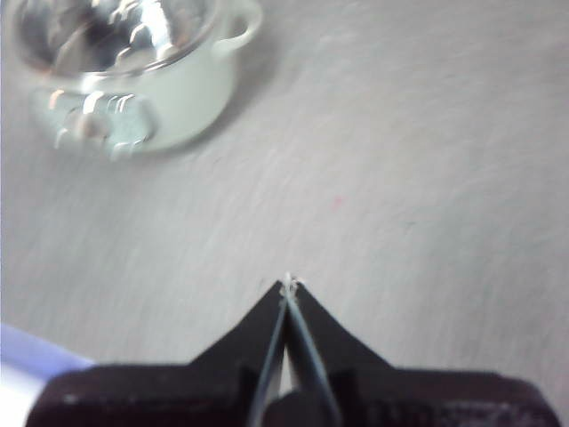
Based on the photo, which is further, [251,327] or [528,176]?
[528,176]

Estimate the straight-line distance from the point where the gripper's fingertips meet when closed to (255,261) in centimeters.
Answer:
31.2

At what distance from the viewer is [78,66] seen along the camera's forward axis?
48.9 centimetres

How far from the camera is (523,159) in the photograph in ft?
1.682

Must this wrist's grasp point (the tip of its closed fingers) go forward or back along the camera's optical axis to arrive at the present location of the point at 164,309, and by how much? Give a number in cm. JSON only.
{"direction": "forward", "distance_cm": 28.2}

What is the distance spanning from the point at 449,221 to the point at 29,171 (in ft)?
1.639

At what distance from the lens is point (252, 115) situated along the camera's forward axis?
53.1 cm

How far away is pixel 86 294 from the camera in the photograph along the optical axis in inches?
16.52

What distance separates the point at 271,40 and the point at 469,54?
292mm

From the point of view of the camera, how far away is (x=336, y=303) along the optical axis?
424 millimetres

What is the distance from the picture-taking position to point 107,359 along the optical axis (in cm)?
39.2

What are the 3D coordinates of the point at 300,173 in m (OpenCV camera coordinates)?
(0.012, -0.047, 0.494)

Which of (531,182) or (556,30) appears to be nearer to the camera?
(531,182)

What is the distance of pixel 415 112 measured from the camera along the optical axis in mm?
541

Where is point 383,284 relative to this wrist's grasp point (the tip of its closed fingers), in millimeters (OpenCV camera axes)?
(100, 52, 301)

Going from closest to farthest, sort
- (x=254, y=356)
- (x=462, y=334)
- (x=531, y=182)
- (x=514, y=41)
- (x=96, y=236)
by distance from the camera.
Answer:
(x=254, y=356) → (x=462, y=334) → (x=96, y=236) → (x=531, y=182) → (x=514, y=41)

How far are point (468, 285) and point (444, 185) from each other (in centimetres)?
12.5

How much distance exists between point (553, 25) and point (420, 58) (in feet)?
0.779

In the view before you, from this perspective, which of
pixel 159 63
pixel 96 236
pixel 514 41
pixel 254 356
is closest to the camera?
pixel 254 356

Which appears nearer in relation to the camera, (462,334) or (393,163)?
(462,334)

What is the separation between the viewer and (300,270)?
439mm

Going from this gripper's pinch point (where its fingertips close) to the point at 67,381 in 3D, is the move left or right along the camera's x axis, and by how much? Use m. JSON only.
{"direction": "left", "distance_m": 0.030}

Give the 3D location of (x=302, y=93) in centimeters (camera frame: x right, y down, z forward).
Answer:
(1.5, -16.3, 55.1)

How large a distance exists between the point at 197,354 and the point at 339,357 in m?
0.349

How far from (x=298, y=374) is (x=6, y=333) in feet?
1.371

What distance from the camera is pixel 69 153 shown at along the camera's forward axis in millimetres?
492

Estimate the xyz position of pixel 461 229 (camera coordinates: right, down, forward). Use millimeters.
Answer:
(197, 20, 466)
